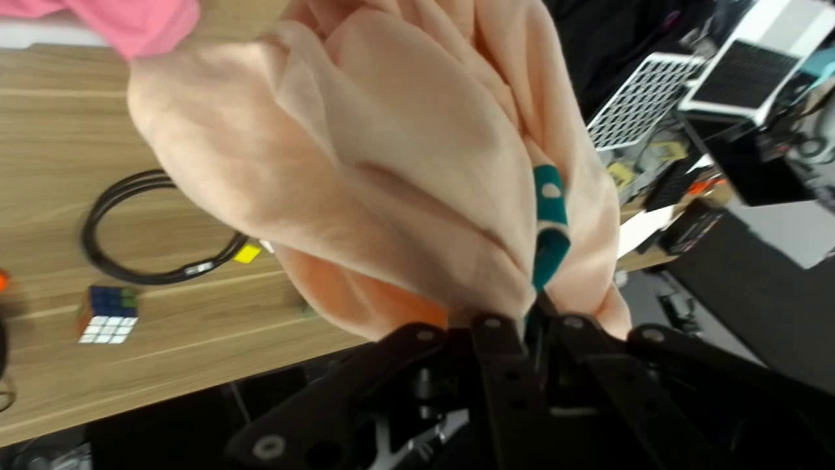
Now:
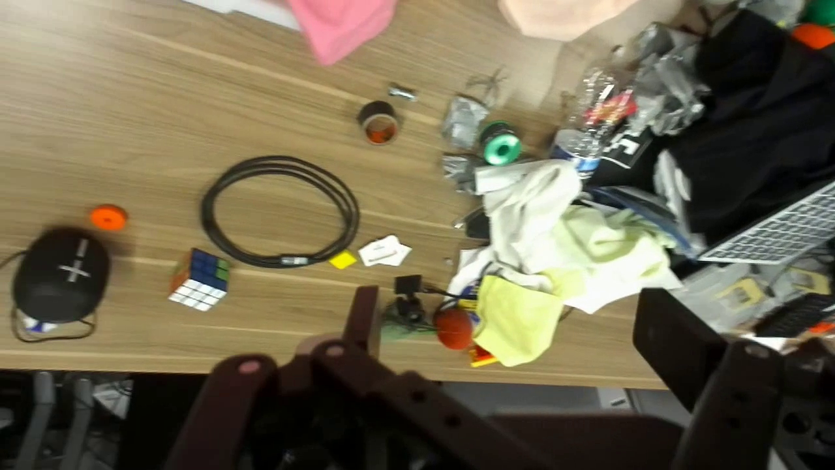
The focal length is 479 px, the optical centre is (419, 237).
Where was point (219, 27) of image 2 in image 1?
[35, 61]
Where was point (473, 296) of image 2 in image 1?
hidden
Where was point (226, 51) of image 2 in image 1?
[46, 82]
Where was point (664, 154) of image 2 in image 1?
hidden
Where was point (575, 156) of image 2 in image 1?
hidden
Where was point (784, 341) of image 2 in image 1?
[672, 208]
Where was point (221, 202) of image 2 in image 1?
[102, 232]
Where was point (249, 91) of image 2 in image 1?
[88, 115]
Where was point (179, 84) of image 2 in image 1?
[9, 127]
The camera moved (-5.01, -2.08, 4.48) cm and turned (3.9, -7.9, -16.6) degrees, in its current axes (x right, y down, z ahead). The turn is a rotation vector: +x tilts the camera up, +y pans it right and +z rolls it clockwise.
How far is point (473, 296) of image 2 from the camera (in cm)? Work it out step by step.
Match in image 1: hidden, so can't triangulate
Depth by eye ≈ 90.2 cm
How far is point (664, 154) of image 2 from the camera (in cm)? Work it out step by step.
Match in image 1: hidden, so can't triangulate
Depth by eye ≈ 64.9 cm
